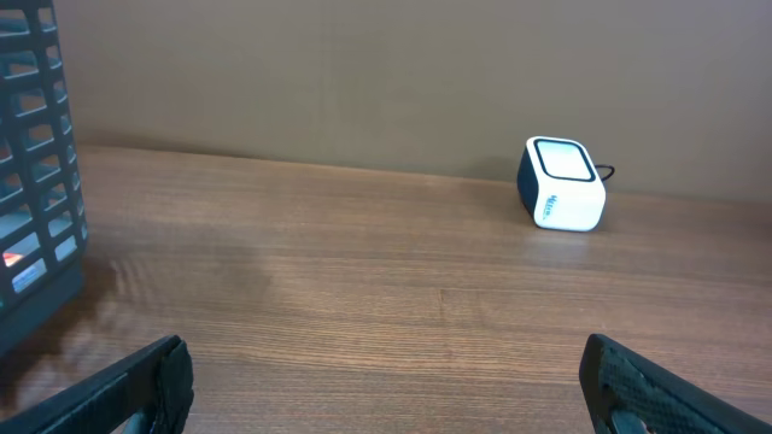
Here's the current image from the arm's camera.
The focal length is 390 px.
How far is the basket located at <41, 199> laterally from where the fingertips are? It's 0.240 metres left.
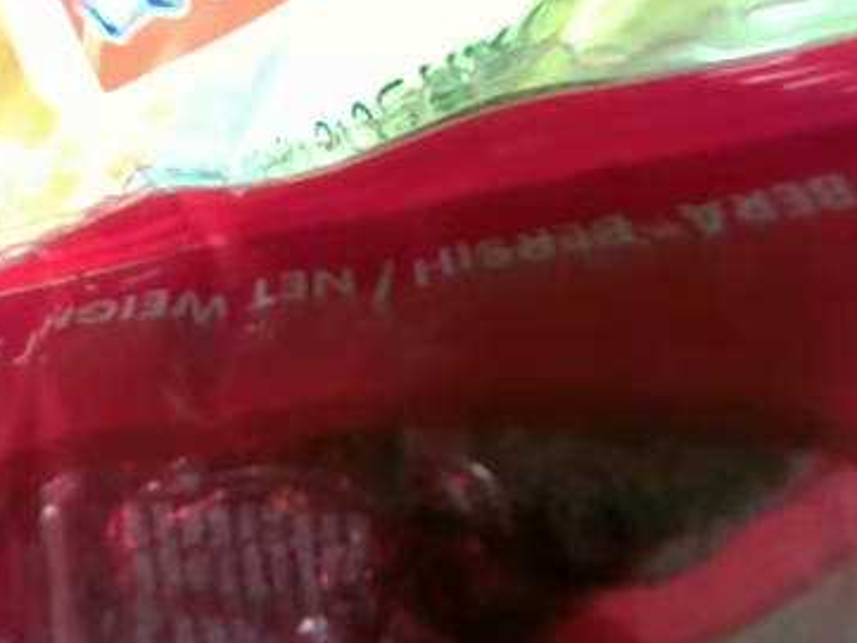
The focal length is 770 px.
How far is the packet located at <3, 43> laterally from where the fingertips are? It's 0.049 metres left.
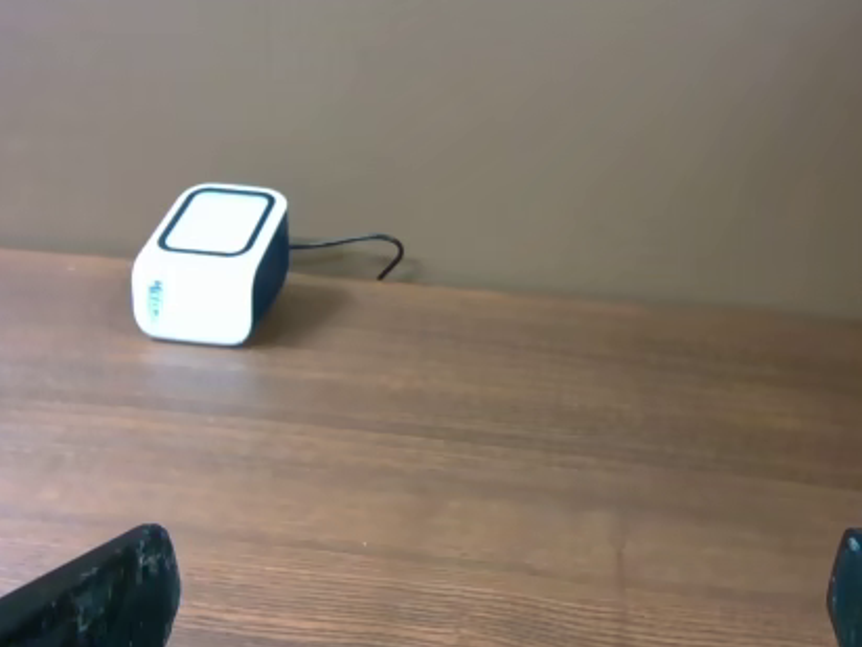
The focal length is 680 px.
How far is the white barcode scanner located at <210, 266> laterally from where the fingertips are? It's 0.214 metres left.
